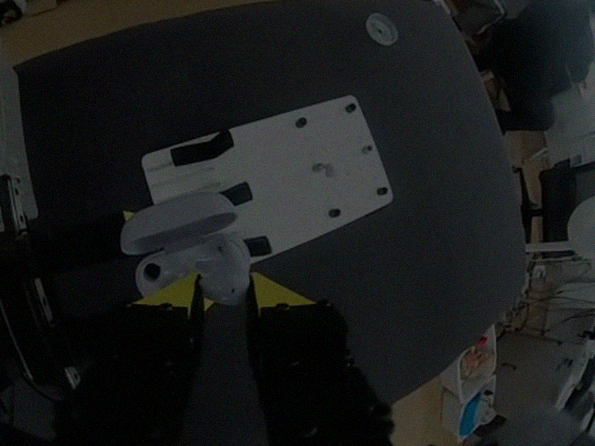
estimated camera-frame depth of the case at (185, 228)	11.2 cm
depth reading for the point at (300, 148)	37.0 cm
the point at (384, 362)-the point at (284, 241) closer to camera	The point at (284, 241)
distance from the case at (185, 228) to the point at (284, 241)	25.3 cm
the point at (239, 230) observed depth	34.5 cm
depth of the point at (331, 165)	35.2 cm
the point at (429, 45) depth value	47.4 cm
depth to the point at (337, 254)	39.2 cm
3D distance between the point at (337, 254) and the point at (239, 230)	13.1 cm
